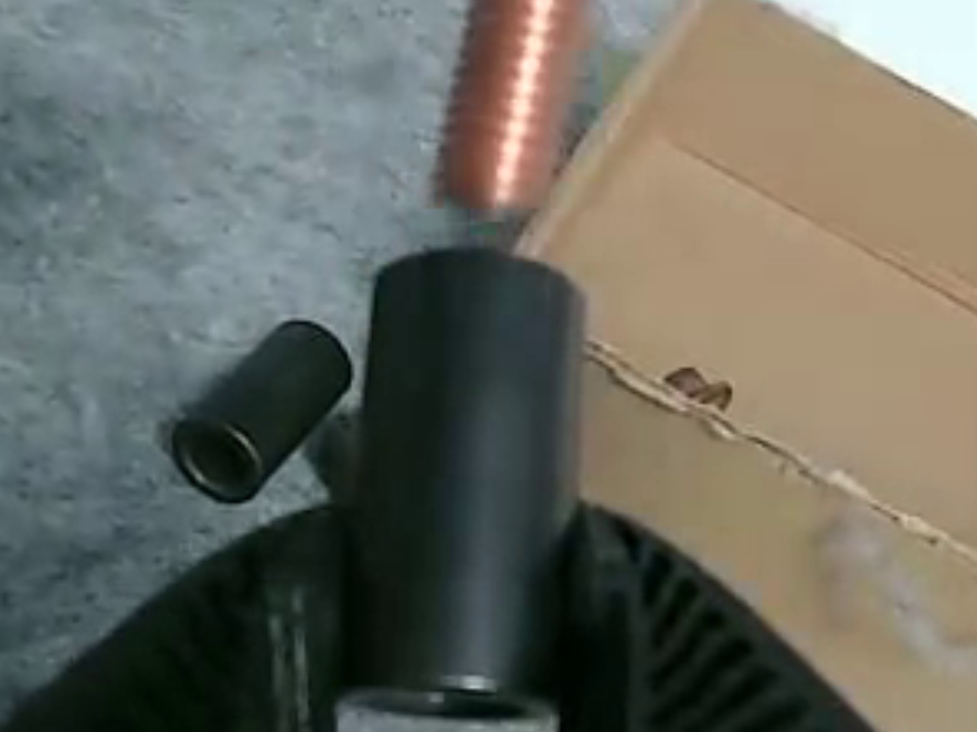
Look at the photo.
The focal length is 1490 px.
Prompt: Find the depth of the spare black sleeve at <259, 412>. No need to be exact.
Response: In camera coordinates, the spare black sleeve at <259, 412> has a depth of 26 cm.

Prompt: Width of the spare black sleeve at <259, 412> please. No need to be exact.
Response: Measured across, the spare black sleeve at <259, 412> comes to 2 cm.

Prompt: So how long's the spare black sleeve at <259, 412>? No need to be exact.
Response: End to end, the spare black sleeve at <259, 412> spans about 4 cm.

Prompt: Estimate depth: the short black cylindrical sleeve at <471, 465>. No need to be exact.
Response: The short black cylindrical sleeve at <471, 465> appears at a camera distance of 13 cm.

